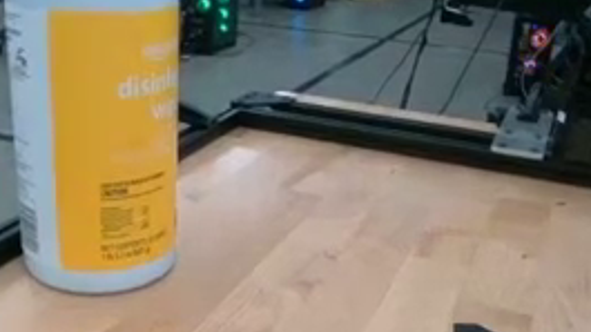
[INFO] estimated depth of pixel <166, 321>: 0.45 metres.
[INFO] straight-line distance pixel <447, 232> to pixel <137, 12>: 0.33 metres.
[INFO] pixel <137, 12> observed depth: 0.41 metres.
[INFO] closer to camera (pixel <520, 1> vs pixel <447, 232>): Pixel <447, 232>.
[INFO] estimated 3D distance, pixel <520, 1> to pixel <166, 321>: 0.96 metres.
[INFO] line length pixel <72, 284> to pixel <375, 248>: 0.24 metres.
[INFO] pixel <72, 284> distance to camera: 0.46 metres.
